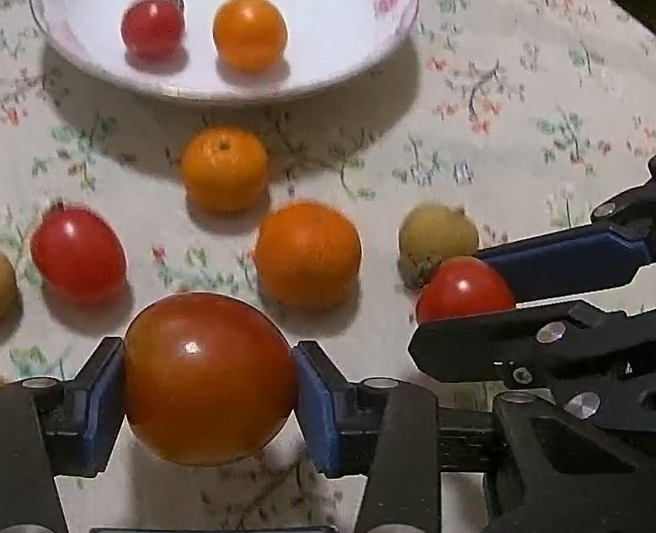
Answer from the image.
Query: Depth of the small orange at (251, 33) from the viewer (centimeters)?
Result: 25.1 centimeters
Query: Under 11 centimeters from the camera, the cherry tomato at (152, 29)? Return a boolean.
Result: False
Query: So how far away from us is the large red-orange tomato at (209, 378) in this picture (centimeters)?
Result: 12.8 centimeters
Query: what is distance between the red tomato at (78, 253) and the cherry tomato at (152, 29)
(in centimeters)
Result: 11.6 centimeters
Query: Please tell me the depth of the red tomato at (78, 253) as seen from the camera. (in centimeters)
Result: 19.0 centimeters
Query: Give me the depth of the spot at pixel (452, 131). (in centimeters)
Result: 27.3 centimeters
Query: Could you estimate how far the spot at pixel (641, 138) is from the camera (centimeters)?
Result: 29.4 centimeters
